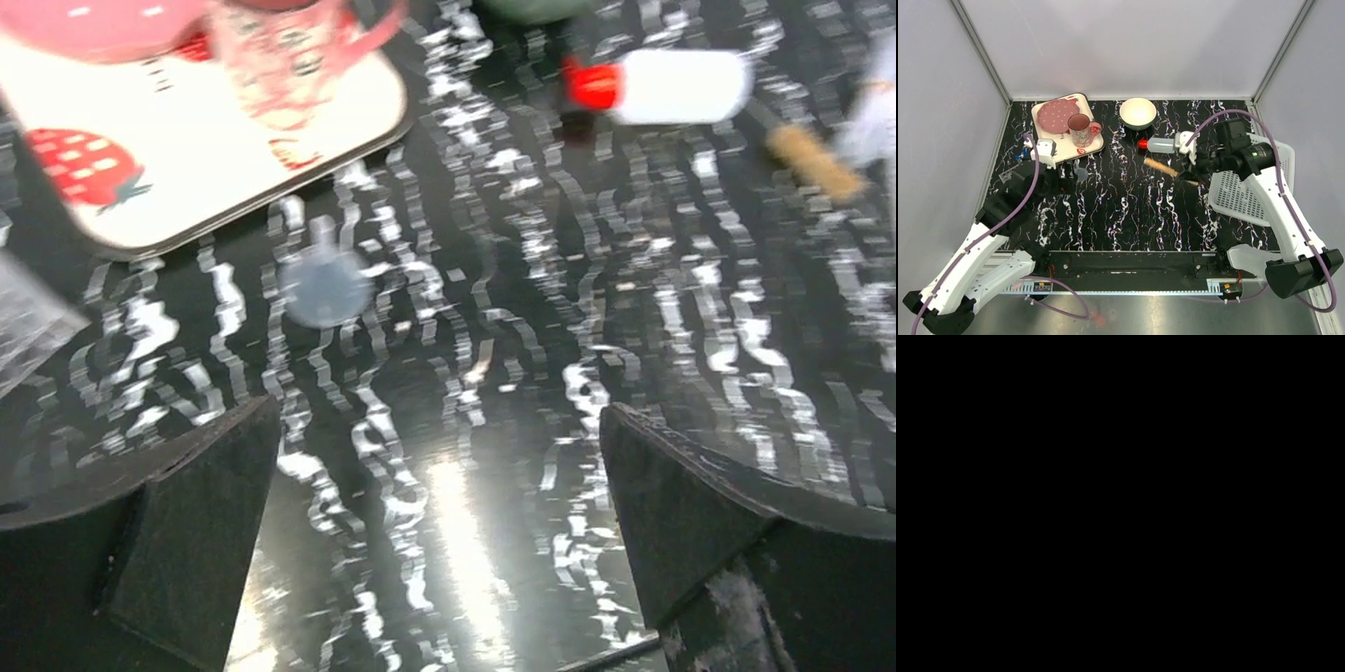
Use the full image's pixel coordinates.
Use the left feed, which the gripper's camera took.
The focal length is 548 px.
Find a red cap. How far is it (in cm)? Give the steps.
Location: (596, 86)
Edges: (567, 81), (621, 90)
Size in the image = sqrt((621 - 567)**2 + (90 - 81)**2) = 55 px
Real size ~ 4.5 cm
Depth = focal length * real size / size in the image = 548 * 4.5 / 55 = 44.8 cm
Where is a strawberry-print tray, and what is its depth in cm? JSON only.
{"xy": [169, 183], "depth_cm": 39.4}
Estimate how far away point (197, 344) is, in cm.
37.4
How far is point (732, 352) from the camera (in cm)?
45.1
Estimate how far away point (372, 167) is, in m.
0.432
